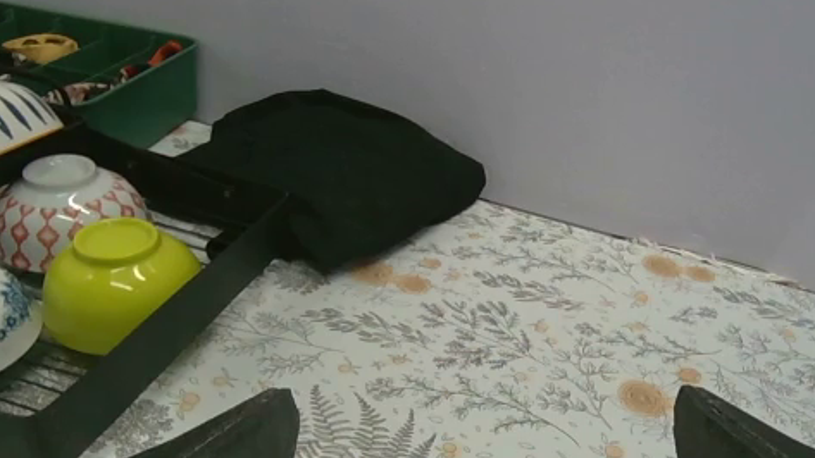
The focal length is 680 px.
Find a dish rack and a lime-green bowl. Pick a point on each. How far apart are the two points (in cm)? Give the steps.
Dish rack: at (31, 419), depth ~ 34.6 cm
Lime-green bowl: at (119, 269), depth ~ 43.8 cm
Offset in the image plane ~ 8.4 cm
Depth offset = 43.8 - 34.6 = 9.2 cm
Total distance = sqrt(offset in the image plane**2 + depth offset**2) = sqrt(8.4**2 + 9.2**2) = 12.5 cm
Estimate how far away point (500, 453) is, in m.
0.46
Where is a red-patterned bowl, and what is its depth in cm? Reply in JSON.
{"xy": [62, 195], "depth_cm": 49.8}
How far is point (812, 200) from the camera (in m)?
0.67
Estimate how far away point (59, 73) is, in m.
0.71
